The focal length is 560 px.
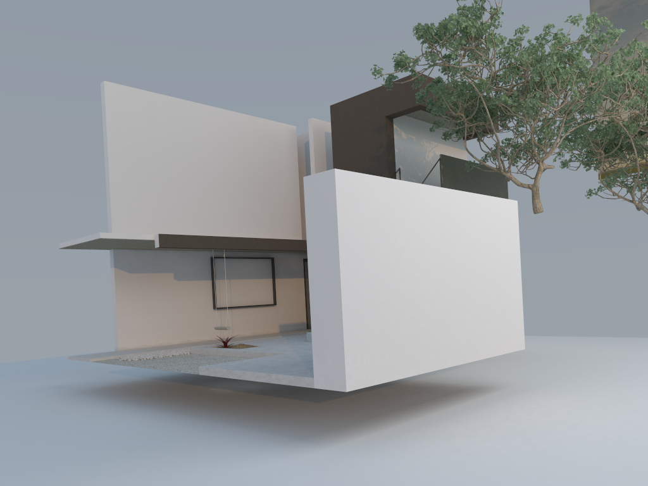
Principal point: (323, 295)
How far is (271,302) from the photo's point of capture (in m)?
15.0

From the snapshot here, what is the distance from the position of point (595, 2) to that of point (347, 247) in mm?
21172

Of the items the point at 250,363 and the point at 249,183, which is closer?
the point at 250,363

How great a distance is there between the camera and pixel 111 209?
39.4 feet

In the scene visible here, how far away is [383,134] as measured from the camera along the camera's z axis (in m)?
13.2

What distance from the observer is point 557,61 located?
9.68m

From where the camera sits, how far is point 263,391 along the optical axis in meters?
9.99

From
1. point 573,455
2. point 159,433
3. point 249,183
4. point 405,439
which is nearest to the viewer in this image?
point 573,455

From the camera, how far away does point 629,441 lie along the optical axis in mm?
5768

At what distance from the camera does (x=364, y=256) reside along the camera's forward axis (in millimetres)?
6179

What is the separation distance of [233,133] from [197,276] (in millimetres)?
3883

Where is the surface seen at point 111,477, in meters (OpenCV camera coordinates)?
(-2.08, 1.78, 5.47)

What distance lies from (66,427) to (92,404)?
1.74 meters

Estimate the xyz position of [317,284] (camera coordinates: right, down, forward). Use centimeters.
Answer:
(-7, -12, 613)

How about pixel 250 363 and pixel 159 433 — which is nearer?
pixel 159 433

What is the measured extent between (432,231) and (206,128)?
8.57 m

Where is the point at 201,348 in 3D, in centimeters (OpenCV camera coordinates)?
(-238, 102, 1084)

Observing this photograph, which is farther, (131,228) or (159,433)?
(131,228)

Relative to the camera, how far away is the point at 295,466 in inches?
218

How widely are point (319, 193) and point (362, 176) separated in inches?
21.4

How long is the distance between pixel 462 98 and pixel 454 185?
312 cm

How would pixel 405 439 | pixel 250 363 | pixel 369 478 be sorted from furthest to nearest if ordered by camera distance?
pixel 250 363 → pixel 405 439 → pixel 369 478

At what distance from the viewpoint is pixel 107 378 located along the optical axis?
42.4ft
